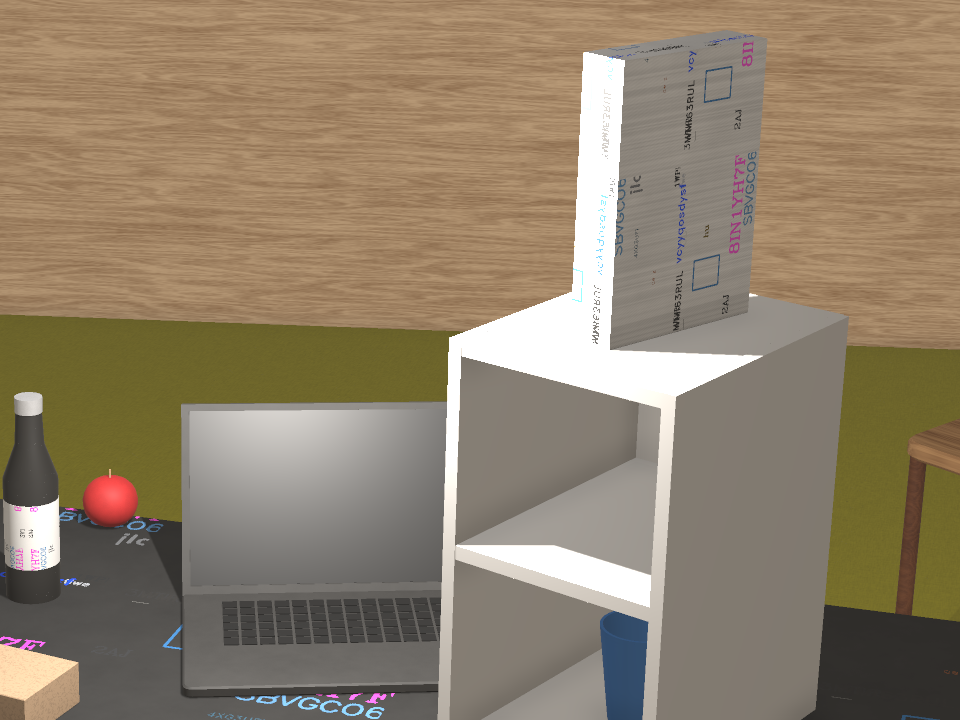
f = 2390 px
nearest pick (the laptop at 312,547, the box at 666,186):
box
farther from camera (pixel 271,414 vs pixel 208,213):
pixel 208,213
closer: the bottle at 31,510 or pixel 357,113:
bottle at 31,510
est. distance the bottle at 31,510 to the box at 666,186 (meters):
0.84
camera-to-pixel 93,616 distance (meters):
2.60
